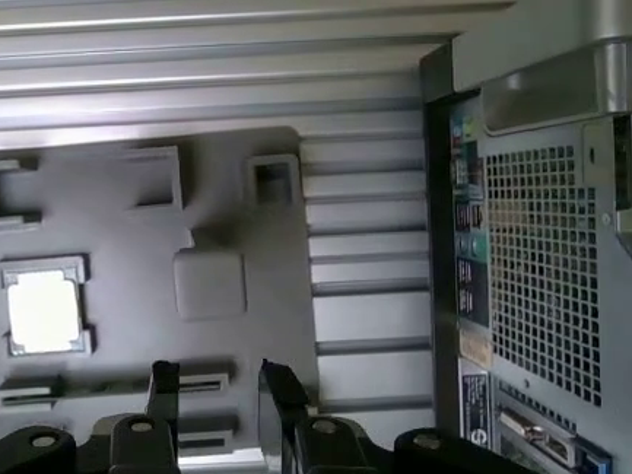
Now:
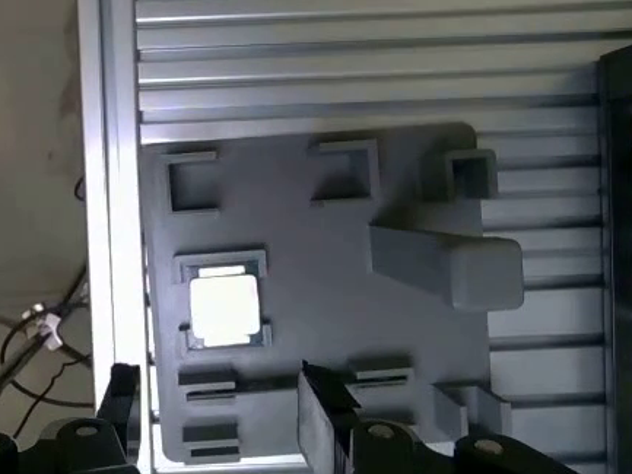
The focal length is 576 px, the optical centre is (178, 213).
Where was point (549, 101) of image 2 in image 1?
[375, 104]
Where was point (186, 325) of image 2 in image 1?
[7, 332]
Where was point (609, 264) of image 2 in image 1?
[430, 268]
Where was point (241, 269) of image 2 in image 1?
[59, 275]
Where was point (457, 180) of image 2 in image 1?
[265, 185]
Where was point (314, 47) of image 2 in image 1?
[138, 54]
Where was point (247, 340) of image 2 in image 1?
[68, 346]
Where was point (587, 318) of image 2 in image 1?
[413, 322]
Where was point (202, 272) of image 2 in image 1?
[20, 278]
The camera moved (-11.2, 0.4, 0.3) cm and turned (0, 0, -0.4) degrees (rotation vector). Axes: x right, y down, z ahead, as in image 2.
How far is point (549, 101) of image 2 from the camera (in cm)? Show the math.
Match in image 1: (375, 104)
Lens distortion: small
With the camera's turn undone = (375, 104) rotated by (0, 0, 0.4) degrees = (376, 105)
Shift in x = 376 − 549 = -173 px
Pixels from centre = 376 − 178 = 198 px
Depth = (focal length × move right − pixels from centre × move ahead) ÷ shift = (576 × (-11.2) − 198 × 0.3) ÷ (-173) = (-6451.2 − 59.4) ÷ (-173) = -6510.6 ÷ (-173) = 37.6 cm
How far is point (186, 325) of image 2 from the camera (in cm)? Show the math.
Match in image 1: (7, 332)
Lens distortion: small
With the camera's turn undone = (7, 332) rotated by (0, 0, 0.4) degrees = (6, 331)
Shift in x = 6 − 186 = -180 px
Pixels from centre = 6 − 178 = -172 px
Depth = (focal length × move right − pixels from centre × move ahead) ÷ shift = (576 × (-11.2) − (-172) × 0.3) ÷ (-180) = (-6451.2 − (-51.6)) ÷ (-180) = -6399.6 ÷ (-180) = 35.6 cm
